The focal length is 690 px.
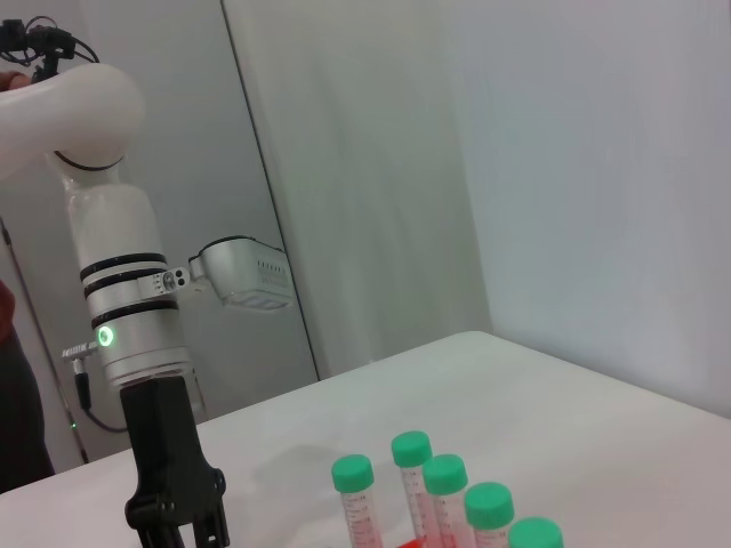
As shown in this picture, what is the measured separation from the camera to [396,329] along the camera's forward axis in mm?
1496

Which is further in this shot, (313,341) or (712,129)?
(313,341)

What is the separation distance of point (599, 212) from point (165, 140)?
4.364 ft

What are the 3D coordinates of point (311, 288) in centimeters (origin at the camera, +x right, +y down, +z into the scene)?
(-16.6, 3.2, 186.1)

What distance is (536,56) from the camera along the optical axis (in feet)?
2.186

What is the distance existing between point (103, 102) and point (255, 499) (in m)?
0.332

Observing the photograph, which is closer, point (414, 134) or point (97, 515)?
point (97, 515)

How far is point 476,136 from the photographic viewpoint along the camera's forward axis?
0.794 m

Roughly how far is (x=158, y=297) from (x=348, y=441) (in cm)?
25.7

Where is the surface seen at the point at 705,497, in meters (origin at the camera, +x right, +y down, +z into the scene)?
(0.223, 0.148, 0.468)

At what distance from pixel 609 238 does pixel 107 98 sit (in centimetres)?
44.2

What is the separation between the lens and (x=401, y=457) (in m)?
0.340

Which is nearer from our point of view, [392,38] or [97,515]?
[97,515]

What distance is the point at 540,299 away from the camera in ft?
2.522

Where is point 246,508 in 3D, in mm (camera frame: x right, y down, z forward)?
(-103, 189, 566)

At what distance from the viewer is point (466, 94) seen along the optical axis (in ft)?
2.590

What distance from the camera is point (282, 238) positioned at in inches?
74.98

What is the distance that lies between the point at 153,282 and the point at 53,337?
4.816 ft

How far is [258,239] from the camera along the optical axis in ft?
6.168

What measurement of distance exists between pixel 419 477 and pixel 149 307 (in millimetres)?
227

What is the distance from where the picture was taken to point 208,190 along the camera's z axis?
1.794 metres

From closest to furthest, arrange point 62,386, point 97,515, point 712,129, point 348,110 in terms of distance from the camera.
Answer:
point 712,129
point 97,515
point 348,110
point 62,386

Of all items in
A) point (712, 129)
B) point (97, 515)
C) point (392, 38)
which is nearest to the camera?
point (712, 129)
